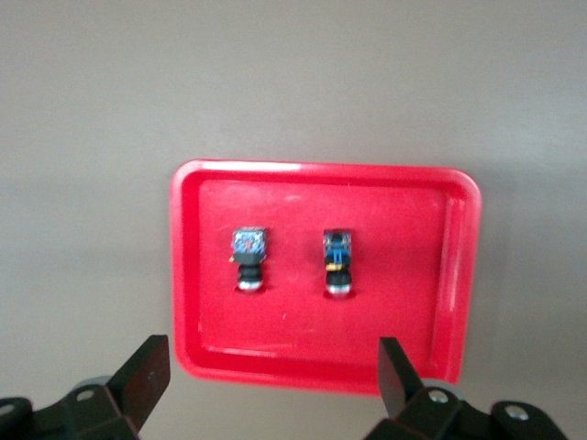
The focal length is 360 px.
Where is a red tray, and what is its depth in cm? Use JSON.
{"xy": [286, 335], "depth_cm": 44.1}
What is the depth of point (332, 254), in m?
0.38
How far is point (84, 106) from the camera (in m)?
0.42
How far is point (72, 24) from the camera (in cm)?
40.3
